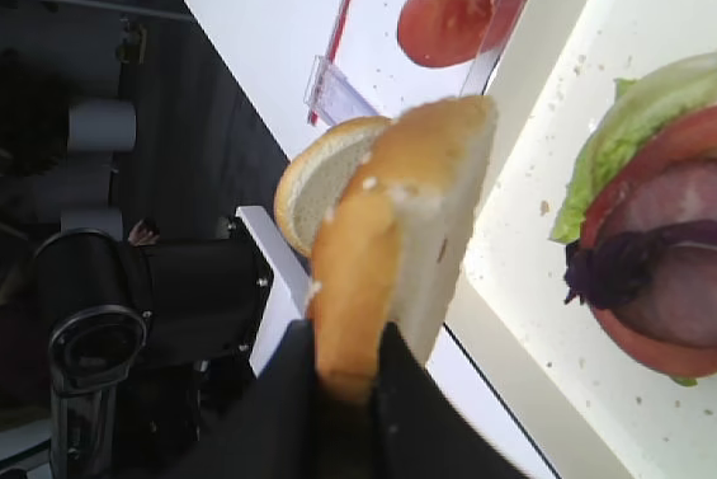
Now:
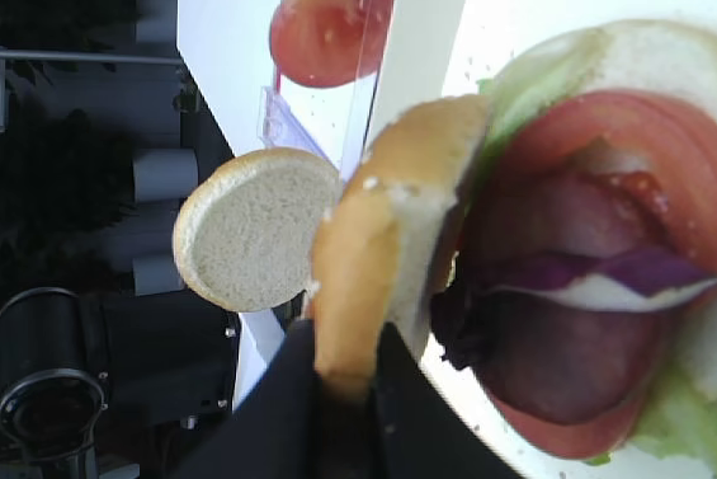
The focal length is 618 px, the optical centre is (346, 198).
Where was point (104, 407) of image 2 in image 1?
[143, 344]
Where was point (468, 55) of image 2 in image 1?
[581, 53]
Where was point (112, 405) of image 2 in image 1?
[147, 343]
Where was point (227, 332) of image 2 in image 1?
[260, 282]
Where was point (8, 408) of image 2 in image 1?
[61, 339]
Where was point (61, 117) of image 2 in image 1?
out of view
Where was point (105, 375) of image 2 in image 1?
[150, 314]
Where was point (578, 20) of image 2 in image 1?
[702, 40]
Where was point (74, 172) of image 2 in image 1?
[3, 114]
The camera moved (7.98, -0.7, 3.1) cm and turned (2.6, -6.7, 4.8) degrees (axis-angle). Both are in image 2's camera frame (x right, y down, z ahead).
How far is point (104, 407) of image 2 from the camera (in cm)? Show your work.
In image 1: (143, 344)
Lens distortion: small
Without the rotation = (143, 344) rotated by (-2.6, 6.7, -4.8) degrees = (232, 382)
Parallax in x = 232 − 104 = 128 px
Pixels from centre = 232 − 346 = -114 px
Depth = (focal length × move right − pixels from centre × move ahead) ÷ parallax = (618 × 7.98 − (-114) × 3.1) ÷ 128 = (4931.64 − (-353.4)) ÷ 128 = 5285.04 ÷ 128 = 41.3 cm
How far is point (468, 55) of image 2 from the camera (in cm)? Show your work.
In image 1: (581, 53)
Lens distortion: small
Without the rotation = (581, 53) rotated by (-2.6, 6.7, -4.8) degrees = (652, 53)
Parallax in x = 652 − 468 = 184 px
Pixels from centre = 652 − 346 = 306 px
Depth = (focal length × move right − pixels from centre × move ahead) ÷ parallax = (618 × 7.98 − 306 × 3.1) ÷ 184 = (4931.64 − 948.6) ÷ 184 = 3983.04 ÷ 184 = 21.6 cm
